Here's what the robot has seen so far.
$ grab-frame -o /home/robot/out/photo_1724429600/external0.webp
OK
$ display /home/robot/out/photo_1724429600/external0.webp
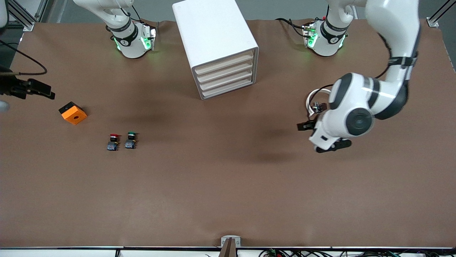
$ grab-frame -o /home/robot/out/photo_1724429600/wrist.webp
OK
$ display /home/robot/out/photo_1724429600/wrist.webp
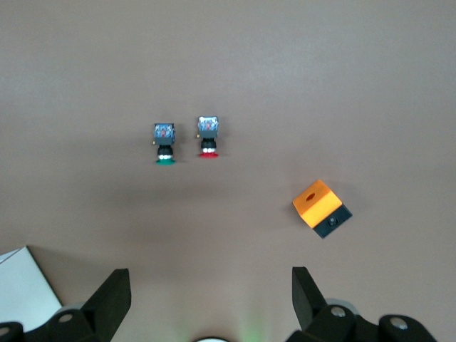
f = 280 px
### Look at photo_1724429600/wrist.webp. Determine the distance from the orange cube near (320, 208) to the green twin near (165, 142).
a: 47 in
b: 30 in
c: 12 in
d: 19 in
c

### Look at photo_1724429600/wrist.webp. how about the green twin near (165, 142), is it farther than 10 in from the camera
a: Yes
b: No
a

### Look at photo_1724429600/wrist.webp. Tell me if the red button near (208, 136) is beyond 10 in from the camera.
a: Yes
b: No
a

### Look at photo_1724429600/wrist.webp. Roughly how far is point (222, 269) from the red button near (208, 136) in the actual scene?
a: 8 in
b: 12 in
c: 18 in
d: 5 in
b

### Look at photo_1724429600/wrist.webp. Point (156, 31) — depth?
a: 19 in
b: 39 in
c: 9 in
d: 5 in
a

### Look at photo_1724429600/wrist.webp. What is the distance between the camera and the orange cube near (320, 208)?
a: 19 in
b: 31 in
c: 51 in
a

